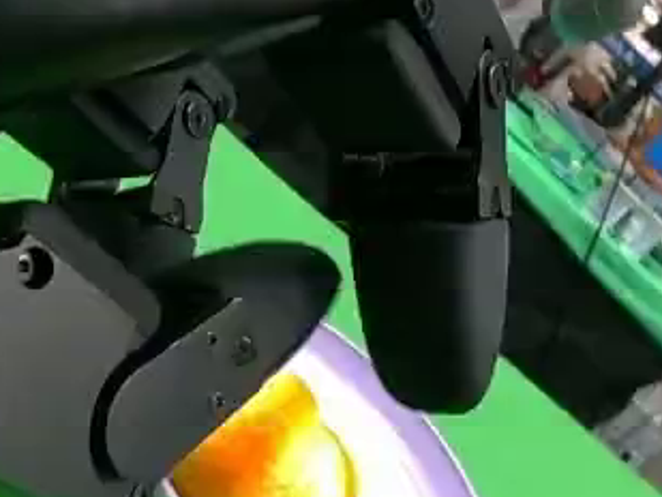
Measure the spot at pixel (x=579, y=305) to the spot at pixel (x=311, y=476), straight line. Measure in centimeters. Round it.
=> 86 cm
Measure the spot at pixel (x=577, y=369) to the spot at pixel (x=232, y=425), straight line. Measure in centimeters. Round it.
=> 92 cm
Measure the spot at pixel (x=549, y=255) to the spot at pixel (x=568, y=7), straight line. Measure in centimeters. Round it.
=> 92 cm
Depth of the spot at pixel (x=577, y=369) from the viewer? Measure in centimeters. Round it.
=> 113 cm
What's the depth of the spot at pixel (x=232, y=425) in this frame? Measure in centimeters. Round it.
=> 29 cm
